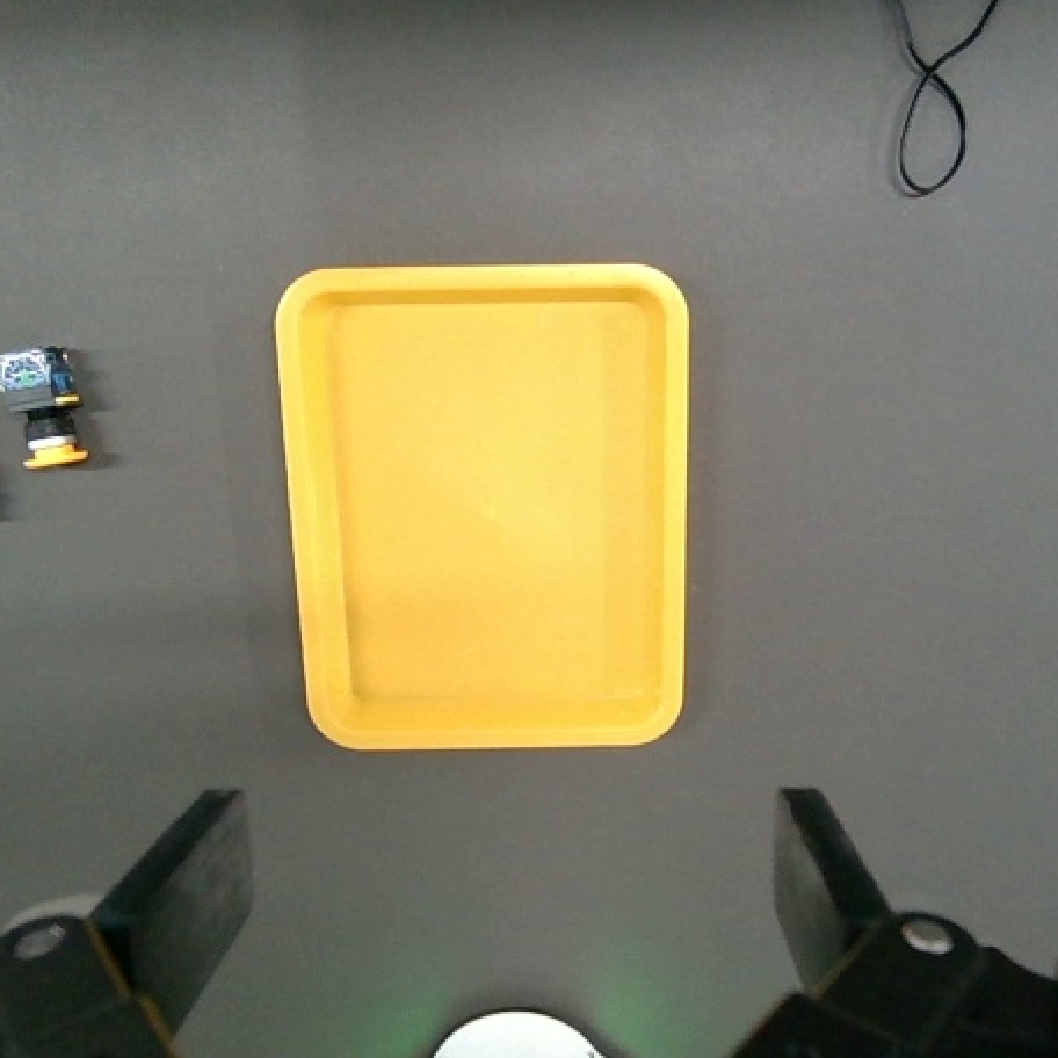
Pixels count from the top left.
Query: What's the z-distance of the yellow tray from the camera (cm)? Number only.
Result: 61.8
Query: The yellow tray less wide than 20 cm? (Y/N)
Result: N
